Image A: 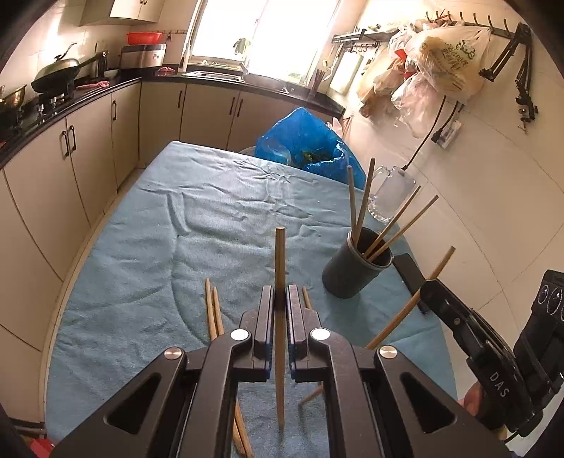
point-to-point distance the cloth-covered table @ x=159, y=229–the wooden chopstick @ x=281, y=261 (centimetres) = 28.2
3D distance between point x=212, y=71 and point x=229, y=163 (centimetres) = 154.7
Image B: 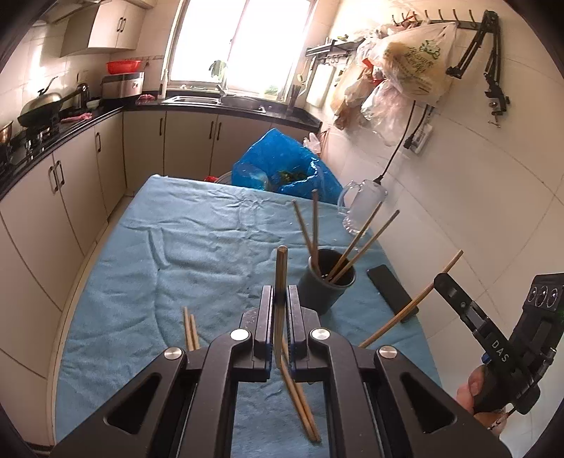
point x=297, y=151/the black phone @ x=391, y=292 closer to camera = black phone @ x=391, y=292
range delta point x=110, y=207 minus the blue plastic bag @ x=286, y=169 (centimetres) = 30.9
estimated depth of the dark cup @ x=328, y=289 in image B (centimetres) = 31.3
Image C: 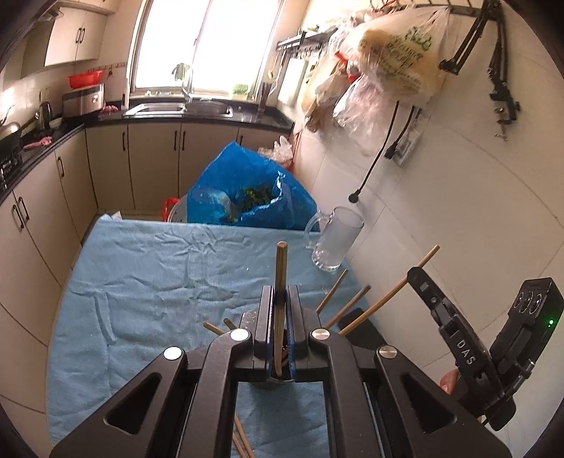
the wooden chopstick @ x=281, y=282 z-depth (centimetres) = 11.7
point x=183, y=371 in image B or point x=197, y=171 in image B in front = point x=183, y=371 in image B
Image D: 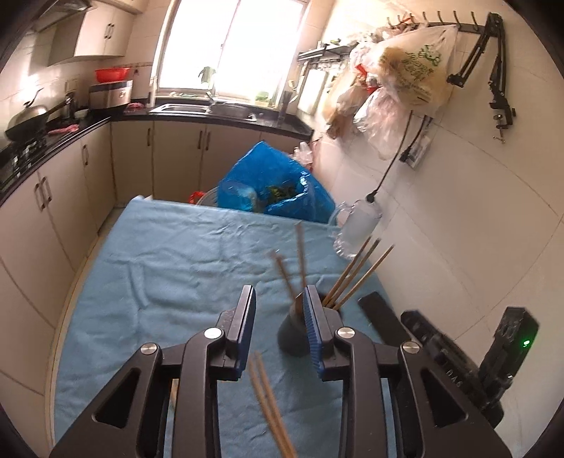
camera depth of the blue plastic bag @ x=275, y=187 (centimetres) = 88.9
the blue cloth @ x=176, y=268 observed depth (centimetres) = 40.2
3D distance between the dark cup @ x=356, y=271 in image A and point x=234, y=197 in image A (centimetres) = 27.9
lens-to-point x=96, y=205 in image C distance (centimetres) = 123.0
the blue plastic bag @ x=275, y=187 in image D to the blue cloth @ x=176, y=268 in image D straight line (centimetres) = 58.8
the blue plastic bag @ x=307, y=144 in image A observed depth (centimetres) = 83.3
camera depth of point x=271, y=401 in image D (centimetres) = 26.0
